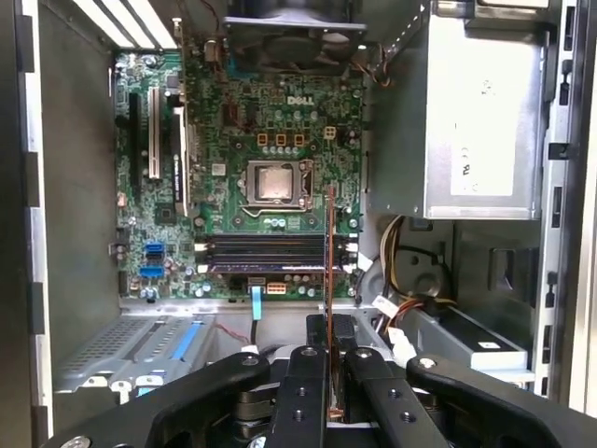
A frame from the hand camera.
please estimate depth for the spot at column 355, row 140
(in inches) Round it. Approximately 15 in.
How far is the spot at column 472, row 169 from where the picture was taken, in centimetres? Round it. Approximately 24 cm.
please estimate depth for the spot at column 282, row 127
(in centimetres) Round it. Approximately 37 cm.
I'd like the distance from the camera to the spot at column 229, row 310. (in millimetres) Approximately 397 mm.
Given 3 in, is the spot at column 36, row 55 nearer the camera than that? No.
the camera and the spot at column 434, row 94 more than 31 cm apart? No.
